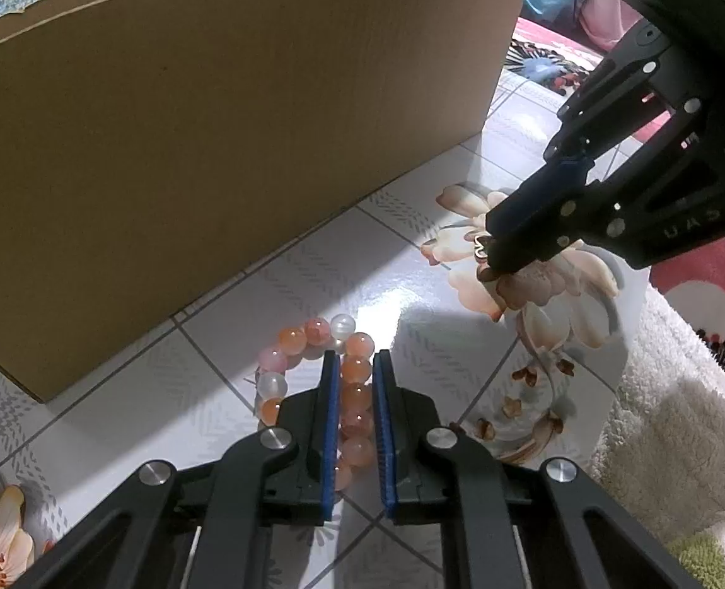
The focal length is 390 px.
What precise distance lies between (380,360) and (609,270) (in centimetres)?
14.9

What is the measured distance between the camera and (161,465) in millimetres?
65

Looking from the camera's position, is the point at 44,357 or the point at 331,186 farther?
the point at 331,186

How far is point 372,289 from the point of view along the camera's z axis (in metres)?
0.154

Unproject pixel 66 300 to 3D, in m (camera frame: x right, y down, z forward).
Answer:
(-0.086, 0.003, 0.089)

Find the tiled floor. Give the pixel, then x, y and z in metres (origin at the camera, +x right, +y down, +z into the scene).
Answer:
[198,352], at (-0.058, 0.021, 0.128)

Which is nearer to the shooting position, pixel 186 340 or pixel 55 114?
pixel 55 114

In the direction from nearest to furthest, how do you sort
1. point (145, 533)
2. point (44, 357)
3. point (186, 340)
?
point (145, 533)
point (44, 357)
point (186, 340)

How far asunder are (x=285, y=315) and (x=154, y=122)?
84mm

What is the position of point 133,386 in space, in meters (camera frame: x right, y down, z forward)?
(-0.079, 0.033, 0.116)

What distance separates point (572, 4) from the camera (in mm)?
443

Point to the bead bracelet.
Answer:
[343,384]

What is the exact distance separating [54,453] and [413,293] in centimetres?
15.2

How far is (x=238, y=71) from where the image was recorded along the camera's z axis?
86 mm

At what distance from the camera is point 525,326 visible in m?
0.151

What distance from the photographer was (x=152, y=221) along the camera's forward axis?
0.099 metres

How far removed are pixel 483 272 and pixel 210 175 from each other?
11.9 centimetres

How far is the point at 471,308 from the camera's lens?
0.154 m

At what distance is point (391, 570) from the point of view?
93 mm
